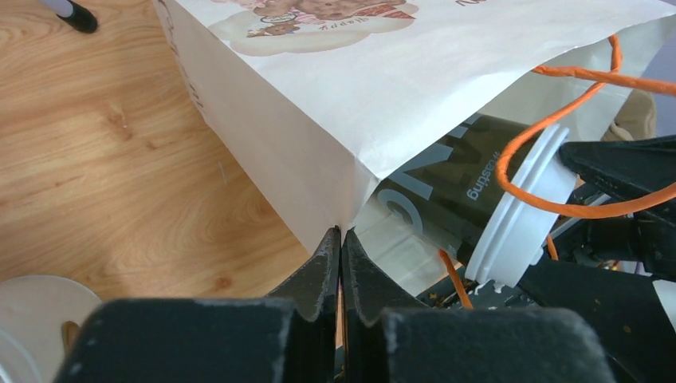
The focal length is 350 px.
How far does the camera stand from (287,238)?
351 mm

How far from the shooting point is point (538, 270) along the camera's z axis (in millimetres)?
192

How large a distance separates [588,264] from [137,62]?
62.7 centimetres

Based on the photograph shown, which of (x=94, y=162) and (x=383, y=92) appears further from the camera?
(x=94, y=162)

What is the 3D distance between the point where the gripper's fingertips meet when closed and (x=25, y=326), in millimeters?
177

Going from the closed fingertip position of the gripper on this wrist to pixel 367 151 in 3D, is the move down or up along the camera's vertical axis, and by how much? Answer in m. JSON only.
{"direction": "up", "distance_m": 0.030}

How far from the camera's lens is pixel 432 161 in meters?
0.17

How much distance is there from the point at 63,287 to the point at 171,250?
0.260 ft

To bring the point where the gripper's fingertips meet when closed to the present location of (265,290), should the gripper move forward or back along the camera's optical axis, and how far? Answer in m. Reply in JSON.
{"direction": "forward", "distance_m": 0.188}

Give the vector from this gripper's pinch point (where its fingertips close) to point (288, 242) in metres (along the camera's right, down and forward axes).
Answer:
(-0.055, 0.031, 0.201)

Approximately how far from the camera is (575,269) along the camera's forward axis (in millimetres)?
192

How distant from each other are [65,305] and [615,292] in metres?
0.34

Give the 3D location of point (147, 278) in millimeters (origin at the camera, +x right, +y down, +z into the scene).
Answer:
(-172, 73, 299)

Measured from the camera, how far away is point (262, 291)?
0.34 metres

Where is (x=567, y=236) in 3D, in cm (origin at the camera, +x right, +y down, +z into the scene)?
(32.5, 6.1, 49.8)

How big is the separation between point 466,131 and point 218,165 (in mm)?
245

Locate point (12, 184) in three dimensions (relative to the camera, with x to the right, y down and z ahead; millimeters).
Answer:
(-263, -8, 270)

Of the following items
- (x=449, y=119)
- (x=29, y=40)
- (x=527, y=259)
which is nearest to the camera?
(x=449, y=119)

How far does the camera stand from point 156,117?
1.032ft

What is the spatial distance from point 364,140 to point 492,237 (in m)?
0.08

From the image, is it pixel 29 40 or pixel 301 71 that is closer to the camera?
pixel 301 71

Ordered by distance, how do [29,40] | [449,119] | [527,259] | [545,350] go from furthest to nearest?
[29,40] → [527,259] → [449,119] → [545,350]

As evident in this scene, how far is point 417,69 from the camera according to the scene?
0.12 meters

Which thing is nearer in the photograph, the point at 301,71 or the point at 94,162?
the point at 301,71

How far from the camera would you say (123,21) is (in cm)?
31.2

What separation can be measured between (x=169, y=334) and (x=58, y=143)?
34.1 centimetres

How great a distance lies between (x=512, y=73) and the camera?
122 millimetres
